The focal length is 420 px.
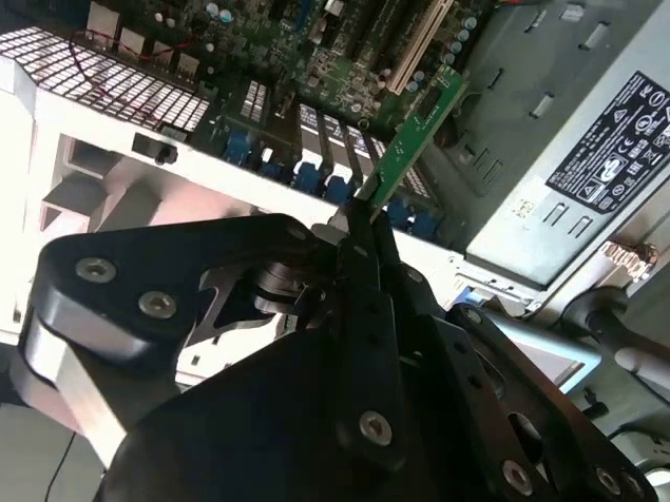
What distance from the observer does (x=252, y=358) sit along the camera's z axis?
0.08m

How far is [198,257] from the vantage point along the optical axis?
0.295 ft

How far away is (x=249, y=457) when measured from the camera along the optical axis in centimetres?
6.1

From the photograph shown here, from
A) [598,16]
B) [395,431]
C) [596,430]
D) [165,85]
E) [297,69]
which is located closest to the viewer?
[395,431]

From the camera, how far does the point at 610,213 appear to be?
0.776ft

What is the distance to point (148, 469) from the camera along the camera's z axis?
5.4cm

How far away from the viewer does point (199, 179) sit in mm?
200

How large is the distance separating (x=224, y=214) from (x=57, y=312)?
337 millimetres

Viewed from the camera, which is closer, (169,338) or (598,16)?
(169,338)

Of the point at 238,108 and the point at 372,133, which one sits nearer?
the point at 238,108

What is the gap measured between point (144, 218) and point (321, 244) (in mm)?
277

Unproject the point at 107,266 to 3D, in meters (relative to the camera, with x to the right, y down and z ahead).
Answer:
(-0.042, 0.003, 0.077)

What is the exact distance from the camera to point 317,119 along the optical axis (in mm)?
309

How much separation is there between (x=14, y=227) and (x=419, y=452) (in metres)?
0.46

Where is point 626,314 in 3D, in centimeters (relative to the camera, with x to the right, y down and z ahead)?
(37.2, 8.1, 52.9)

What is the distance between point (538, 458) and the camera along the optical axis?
0.09 meters

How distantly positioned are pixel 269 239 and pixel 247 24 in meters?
0.25

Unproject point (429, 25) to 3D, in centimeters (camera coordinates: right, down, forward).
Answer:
(6.7, -16.0, 29.2)

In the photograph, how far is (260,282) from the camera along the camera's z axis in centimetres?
11.1

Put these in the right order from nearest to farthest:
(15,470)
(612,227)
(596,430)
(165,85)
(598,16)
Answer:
(596,430), (598,16), (612,227), (165,85), (15,470)

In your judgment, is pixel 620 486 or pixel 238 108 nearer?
pixel 620 486

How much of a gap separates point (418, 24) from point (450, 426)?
302mm

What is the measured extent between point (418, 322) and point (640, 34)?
18.1cm
